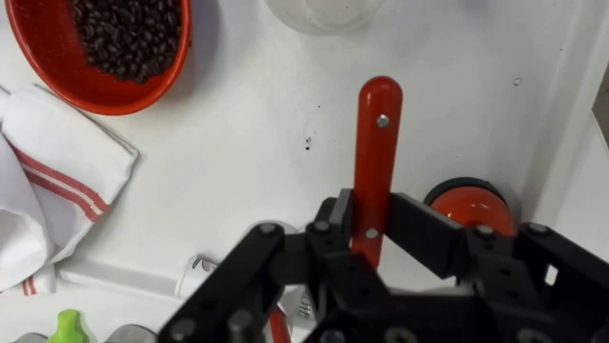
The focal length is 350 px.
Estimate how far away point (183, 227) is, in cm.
38.6
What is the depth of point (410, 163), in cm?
31.1
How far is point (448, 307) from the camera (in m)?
0.091
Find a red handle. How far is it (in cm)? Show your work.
Location: (379, 143)
Opposite edges: (354, 169), (392, 174)
Size in pixels = sqrt((392 - 354)^2 + (174 - 169)^2) = 38 px
True size: about 1.6 cm
Distance = focal length * true size / size in pixels = 350 * 1.6 / 38 = 14.7 cm
